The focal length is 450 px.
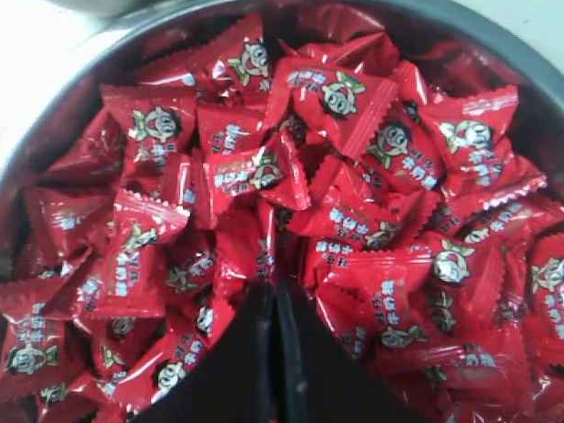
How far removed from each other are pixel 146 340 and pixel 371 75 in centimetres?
12.8

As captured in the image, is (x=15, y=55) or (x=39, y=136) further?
(x=15, y=55)

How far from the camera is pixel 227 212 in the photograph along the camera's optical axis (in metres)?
0.150

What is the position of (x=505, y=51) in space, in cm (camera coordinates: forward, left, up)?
(13.8, -6.9, 4.9)

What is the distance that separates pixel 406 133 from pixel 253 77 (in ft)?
0.185

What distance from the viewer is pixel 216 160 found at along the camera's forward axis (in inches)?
6.33

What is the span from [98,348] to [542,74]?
17.7cm

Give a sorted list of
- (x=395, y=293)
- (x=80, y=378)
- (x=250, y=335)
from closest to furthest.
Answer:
(x=250, y=335), (x=395, y=293), (x=80, y=378)

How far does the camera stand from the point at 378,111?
142mm

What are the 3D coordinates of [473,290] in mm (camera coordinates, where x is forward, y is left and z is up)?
(147, -61, -25)

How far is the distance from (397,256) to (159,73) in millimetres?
104

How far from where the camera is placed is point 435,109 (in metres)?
0.151

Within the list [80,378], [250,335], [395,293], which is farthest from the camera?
[80,378]

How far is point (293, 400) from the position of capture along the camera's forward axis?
6.8cm

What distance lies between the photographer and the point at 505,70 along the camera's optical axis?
0.463 ft

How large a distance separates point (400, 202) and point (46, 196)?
4.95 inches

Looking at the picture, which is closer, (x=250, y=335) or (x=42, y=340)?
(x=250, y=335)

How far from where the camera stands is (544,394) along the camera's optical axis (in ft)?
0.515

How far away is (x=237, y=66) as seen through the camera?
0.508 feet

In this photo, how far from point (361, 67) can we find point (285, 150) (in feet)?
0.123

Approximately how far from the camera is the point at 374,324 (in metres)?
0.156

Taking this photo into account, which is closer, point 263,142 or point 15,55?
point 263,142

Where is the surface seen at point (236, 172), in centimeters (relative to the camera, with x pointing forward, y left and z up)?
(15.2, 1.5, 1.3)
